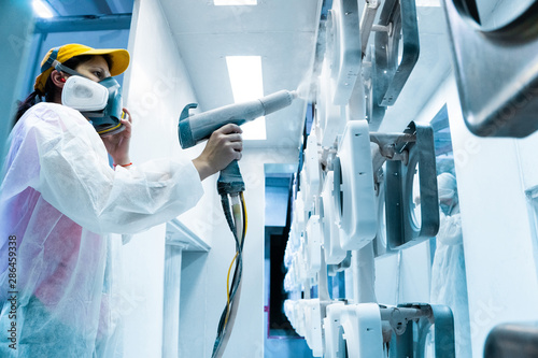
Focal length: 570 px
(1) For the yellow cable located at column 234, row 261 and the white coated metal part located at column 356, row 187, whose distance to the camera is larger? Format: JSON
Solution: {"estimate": "yellow cable"}
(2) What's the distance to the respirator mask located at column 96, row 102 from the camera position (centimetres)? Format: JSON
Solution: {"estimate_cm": 168}
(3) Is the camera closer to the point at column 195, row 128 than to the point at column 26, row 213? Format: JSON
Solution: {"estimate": false}
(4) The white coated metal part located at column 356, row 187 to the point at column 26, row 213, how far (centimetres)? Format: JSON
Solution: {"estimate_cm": 82}
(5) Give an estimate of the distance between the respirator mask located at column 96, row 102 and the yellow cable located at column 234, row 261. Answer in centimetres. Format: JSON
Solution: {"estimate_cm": 62}
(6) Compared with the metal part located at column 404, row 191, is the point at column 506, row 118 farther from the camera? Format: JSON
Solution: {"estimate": false}
